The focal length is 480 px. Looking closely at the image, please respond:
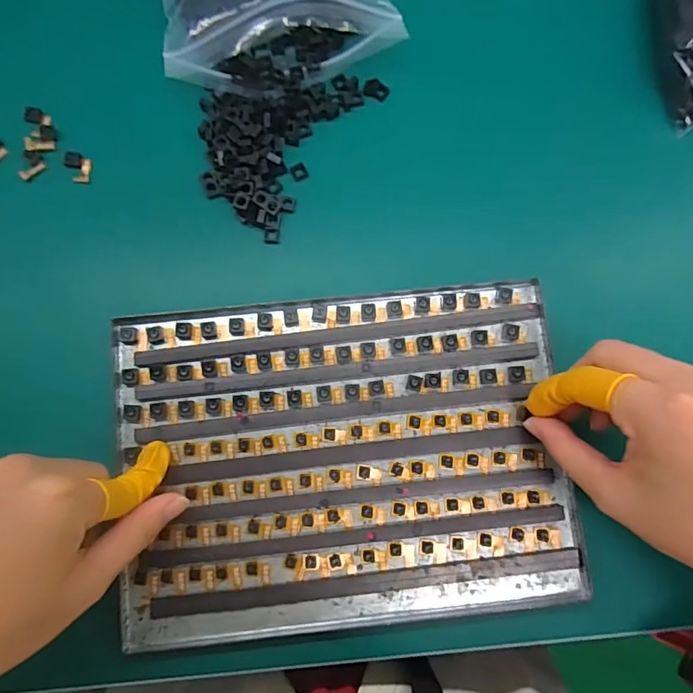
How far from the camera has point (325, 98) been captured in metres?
0.32

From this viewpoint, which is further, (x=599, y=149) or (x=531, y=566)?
(x=599, y=149)

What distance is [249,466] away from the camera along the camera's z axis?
268 mm

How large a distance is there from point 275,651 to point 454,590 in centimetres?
10.2

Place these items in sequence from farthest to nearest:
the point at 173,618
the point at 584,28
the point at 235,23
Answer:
the point at 584,28 > the point at 235,23 > the point at 173,618

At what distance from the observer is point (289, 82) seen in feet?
1.03

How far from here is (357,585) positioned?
0.837ft

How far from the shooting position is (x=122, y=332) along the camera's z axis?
0.28 metres

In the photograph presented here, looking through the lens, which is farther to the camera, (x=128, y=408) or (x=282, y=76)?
(x=282, y=76)

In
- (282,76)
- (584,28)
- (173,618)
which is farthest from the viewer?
(584,28)

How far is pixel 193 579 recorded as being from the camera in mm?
254

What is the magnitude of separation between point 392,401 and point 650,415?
12.6 cm

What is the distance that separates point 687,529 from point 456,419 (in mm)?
117

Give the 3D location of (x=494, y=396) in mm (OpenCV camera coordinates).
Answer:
(85, 30, 278)

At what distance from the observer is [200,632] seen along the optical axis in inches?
9.76

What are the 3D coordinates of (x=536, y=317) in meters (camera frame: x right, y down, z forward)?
(0.112, -0.016, 0.290)

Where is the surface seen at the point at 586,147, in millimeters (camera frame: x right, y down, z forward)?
(181, -148, 378)

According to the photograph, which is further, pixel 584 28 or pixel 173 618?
pixel 584 28

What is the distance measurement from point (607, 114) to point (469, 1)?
0.13 m

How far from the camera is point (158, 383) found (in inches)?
10.92

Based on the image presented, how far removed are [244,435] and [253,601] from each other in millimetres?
90

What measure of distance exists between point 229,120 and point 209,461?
205 millimetres

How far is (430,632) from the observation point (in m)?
0.25
